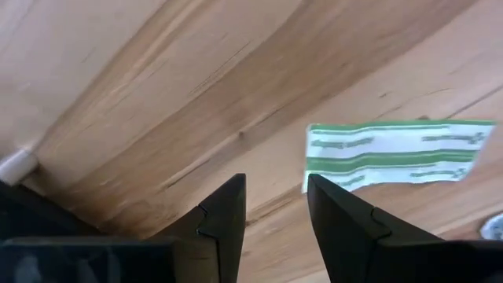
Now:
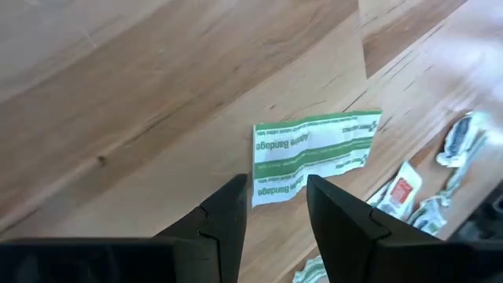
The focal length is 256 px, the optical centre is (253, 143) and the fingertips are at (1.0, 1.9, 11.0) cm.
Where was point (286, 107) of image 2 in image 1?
[397, 96]
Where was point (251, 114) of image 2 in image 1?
[356, 103]
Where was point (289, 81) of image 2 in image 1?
[400, 72]
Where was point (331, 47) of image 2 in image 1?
[455, 35]
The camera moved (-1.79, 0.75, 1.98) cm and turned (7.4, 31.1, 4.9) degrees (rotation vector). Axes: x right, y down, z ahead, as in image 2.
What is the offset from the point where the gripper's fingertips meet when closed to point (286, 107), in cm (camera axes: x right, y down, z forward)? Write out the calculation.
In image 1: (397, 96)
Lens distortion: small
With the camera's turn undone = (397, 96) rotated by (-7.4, -31.1, -4.9) degrees = (242, 129)
Parallax in x = 242 − 286 = -44 px
Pixels from centre = 242 − 253 = -11 px
Depth = (focal length × move right − pixels from centre × move ahead) ÷ parallax = (256 × (-1.79) − (-11) × 1.98) ÷ (-44) = (-458.24 − (-21.78)) ÷ (-44) = -436.46 ÷ (-44) = 9.9 cm
Right of the camera = (x − centre x) × depth ÷ focal length = (286 − 253) × 9.9 ÷ 256 = 1.3 cm
Down from the camera = (y − centre y) × depth ÷ focal length = (107 − 143) × 9.9 ÷ 256 = -1.4 cm
Offset = (right, down, depth) − fingertips = (1.3, -1.4, 9.9) − (1.0, 1.9, 11.0) = (0.3, -3.3, -1.1) cm
Between the fingers? no
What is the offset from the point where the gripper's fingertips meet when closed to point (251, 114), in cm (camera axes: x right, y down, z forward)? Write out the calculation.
In image 1: (356, 103)
Lens distortion: small
With the camera's turn undone = (356, 103) rotated by (-7.4, -31.1, -4.9) degrees = (209, 136)
Parallax in x = 209 − 251 = -42 px
Pixels from centre = 209 − 253 = -44 px
Depth = (focal length × move right − pixels from centre × move ahead) ÷ parallax = (256 × (-1.79) − (-44) × 1.98) ÷ (-42) = (-458.24 − (-87.12)) ÷ (-42) = -371.12 ÷ (-42) = 8.8 cm
Right of the camera = (x − centre x) × depth ÷ focal length = (251 − 253) × 8.8 ÷ 256 = -0.1 cm
Down from the camera = (y − centre y) × depth ÷ focal length = (114 − 143) × 8.8 ÷ 256 = -1.0 cm
Offset = (right, down, depth) − fingertips = (-0.1, -1.0, 8.8) − (1.0, 1.9, 11.0) = (-1.1, -2.9, -2.2) cm
Between the fingers? no
